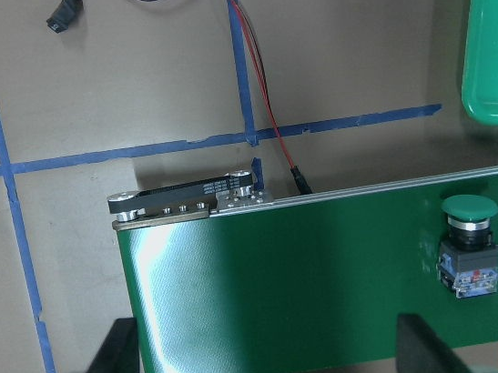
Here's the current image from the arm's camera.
**Question:** Give me the fingertip distance to the green button located at (x=466, y=207). In millimetres, please. No need to be exact.
**Answer:** 246

